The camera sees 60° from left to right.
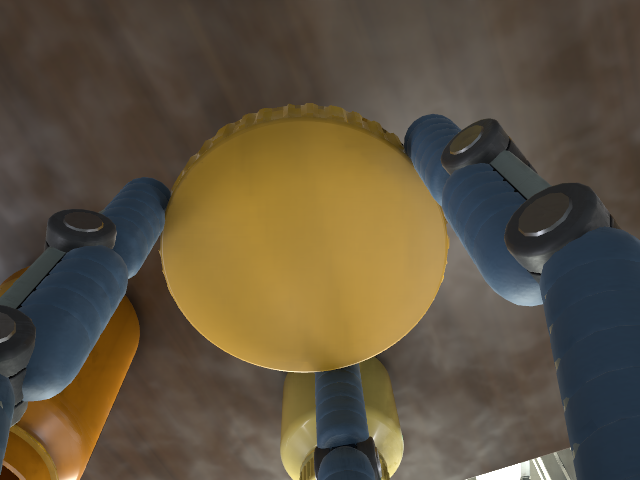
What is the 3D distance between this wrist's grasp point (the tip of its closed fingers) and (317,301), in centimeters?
1.4

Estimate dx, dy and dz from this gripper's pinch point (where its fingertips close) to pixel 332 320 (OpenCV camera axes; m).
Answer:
(0.008, 0.019, 0.007)

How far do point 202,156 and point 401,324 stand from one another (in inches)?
3.13

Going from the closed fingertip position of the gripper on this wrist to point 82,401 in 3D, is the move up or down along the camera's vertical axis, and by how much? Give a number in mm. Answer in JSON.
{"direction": "down", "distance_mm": 80}

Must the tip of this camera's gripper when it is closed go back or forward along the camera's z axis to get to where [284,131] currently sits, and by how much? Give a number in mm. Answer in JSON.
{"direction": "back", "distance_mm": 20}

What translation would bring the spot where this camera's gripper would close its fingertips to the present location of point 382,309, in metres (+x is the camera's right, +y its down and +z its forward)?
(0.024, 0.016, 0.006)

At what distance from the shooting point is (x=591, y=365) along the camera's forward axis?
6.2cm

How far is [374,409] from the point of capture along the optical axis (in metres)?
0.35

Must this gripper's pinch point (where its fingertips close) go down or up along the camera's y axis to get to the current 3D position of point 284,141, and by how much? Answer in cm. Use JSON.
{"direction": "up", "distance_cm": 3.2}

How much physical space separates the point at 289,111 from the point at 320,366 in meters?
0.08

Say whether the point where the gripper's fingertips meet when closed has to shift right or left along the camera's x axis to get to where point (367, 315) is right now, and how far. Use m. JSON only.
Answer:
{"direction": "right", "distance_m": 0.019}

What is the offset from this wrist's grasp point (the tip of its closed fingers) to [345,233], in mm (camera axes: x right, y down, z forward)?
(12, -8, -6)

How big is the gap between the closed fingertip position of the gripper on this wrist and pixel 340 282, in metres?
0.01

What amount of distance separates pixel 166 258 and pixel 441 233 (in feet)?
0.26

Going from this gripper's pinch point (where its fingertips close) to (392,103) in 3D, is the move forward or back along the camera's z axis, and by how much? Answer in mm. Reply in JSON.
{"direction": "forward", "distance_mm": 165}

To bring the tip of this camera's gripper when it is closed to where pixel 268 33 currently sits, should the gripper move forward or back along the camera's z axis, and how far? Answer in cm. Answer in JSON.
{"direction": "forward", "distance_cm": 14.6}

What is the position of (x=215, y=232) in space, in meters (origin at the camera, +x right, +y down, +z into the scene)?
(-0.030, -0.002, 0.159)

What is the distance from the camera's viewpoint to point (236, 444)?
450 millimetres

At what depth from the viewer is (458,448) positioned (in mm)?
459

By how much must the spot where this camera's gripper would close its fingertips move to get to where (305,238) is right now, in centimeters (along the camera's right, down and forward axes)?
(0.0, -0.6, -0.6)
